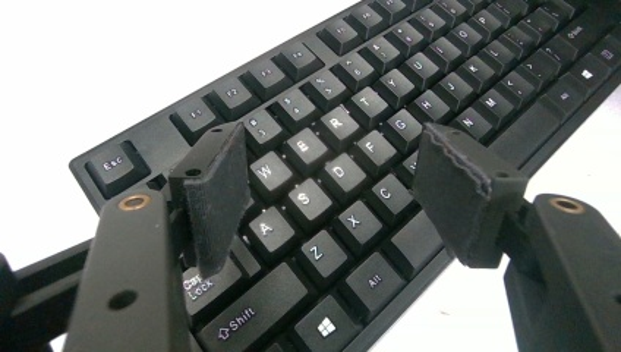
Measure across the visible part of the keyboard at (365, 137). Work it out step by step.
Physical size: about 12.9 cm
Edges: (307, 32), (440, 270)
Apparent size = sqrt((440 - 307)^2 + (270 - 32)^2) = 273 px
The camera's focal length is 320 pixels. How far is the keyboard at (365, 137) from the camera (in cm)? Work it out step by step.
Depth = focal length * physical size / apparent size = 320 * 12.9 / 273 = 15.1 cm
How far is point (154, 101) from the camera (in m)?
0.159
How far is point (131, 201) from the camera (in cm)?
7.4
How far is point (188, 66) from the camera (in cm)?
17.0
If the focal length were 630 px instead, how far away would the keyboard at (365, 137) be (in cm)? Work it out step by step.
Depth = focal length * physical size / apparent size = 630 * 12.9 / 273 = 29.8 cm
